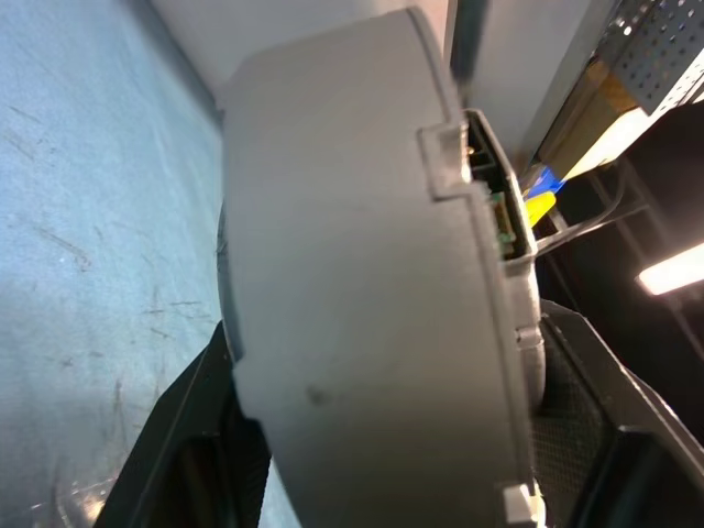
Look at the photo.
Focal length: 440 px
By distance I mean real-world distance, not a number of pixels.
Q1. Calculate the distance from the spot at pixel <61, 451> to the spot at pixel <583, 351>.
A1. 15.1 centimetres

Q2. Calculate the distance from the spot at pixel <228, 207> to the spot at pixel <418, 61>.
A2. 3.6 centimetres

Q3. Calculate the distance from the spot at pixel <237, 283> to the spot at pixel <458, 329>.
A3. 3.1 centimetres

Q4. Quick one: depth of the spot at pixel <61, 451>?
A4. 13.6 centimetres

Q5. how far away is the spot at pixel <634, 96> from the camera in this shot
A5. 61.4 centimetres

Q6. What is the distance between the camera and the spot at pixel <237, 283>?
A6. 6.1 centimetres

